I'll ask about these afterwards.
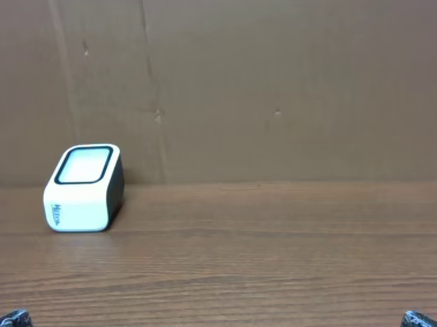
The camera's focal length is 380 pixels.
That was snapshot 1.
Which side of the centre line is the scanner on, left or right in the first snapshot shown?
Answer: Left
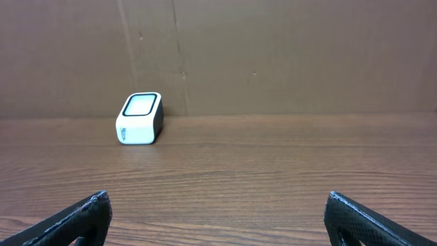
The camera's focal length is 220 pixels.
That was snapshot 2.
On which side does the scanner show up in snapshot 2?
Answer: Left
